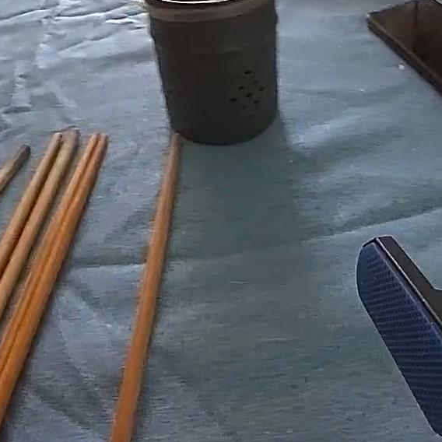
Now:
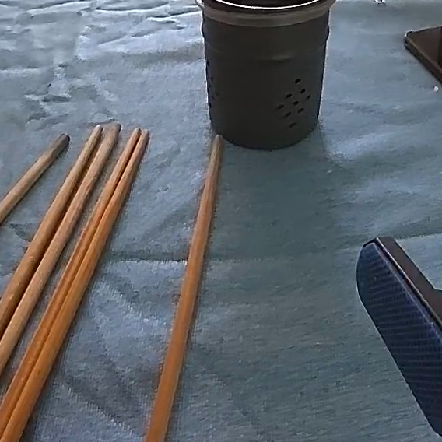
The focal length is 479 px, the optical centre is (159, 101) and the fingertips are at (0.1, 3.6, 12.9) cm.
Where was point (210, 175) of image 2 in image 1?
[168, 174]
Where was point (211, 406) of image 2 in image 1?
[176, 408]
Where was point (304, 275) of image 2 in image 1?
[268, 269]
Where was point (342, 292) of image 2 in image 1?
[307, 285]
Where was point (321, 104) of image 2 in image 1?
[280, 93]
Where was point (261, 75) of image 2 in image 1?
[210, 70]
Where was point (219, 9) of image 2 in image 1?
[161, 7]
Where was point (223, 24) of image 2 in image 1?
[167, 22]
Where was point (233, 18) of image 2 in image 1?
[174, 15]
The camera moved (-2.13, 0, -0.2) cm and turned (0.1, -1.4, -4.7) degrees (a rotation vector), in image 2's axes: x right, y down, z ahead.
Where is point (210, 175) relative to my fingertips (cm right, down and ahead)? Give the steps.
Same point in image 1: (168, 174)
Lens distortion: small
With the camera's turn undone = (168, 174) rotated by (-0.1, 1.4, 4.7) degrees = (174, 176)
Disparity in x = 174 - 210 = -36 px
Pixels from centre = 174 - 159 = 15 px
Depth = (focal length · move right - pixels from centre · move ahead) / disparity = (479 · (-2.13) - 15 · (-0.2)) / (-36) = (-1020.27 - (-3)) / (-36) = -1017.27 / (-36) = 28.3 cm
Right of the camera = (x - centre x) · depth / focal length = (210 - 159) · 28.3 / 479 = 3.0 cm
Down from the camera = (y - centre y) · depth / focal length = (175 - 101) · 28.3 / 479 = 4.4 cm
From the fingertips = (right, down, depth) - fingertips = (3.0, 4.4, 28.3) - (0.1, 3.6, 12.9) = (2.9, 0.8, 15.4) cm
Between the fingers? no
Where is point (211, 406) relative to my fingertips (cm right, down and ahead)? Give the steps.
Same point in image 1: (176, 408)
Lens distortion: too large to triangulate
Depth ≈ 17.2 cm
Right of the camera ≈ 2.2 cm
Down from the camera ≈ 12.9 cm
From the fingertips = (right, down, depth) - fingertips = (2.2, 12.9, 17.2) - (0.1, 3.6, 12.9) = (2.1, 9.3, 4.3) cm
Between the fingers? no
